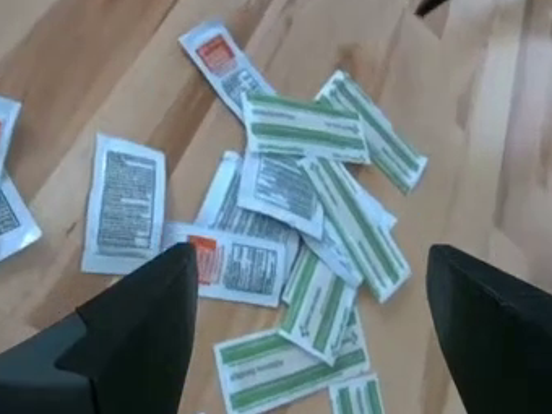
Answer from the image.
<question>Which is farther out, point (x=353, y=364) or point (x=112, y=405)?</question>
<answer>point (x=353, y=364)</answer>
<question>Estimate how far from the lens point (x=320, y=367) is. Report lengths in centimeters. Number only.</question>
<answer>26.8</answer>
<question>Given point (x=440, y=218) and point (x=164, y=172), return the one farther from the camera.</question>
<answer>point (x=440, y=218)</answer>
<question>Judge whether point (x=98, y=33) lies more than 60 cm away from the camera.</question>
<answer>no</answer>
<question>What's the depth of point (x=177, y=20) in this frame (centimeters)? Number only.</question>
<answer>27.4</answer>
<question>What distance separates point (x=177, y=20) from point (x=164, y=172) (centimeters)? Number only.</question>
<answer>8.9</answer>
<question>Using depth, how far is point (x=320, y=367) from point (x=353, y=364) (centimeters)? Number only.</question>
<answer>2.1</answer>
